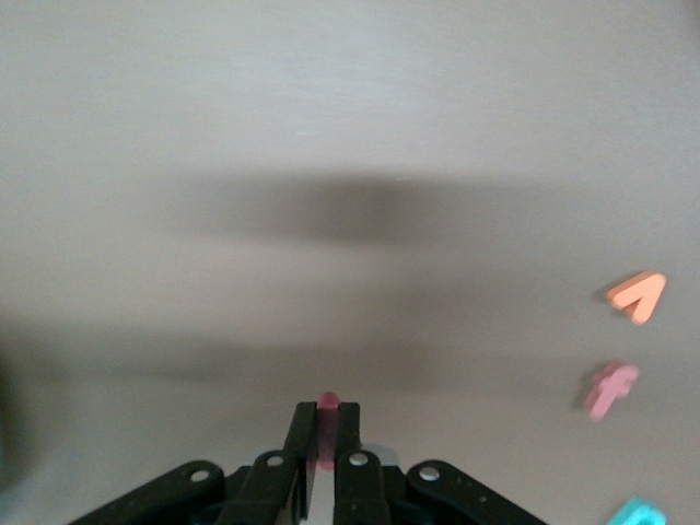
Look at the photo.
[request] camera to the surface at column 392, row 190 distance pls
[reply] about 196 mm
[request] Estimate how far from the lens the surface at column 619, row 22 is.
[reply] about 177 mm
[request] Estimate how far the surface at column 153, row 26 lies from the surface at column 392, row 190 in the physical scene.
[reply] about 122 mm
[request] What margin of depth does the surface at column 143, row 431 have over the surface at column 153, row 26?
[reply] about 56 mm
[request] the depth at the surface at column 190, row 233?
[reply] about 201 mm
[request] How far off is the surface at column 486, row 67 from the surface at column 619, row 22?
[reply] about 58 mm
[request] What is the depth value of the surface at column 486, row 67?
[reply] about 181 mm
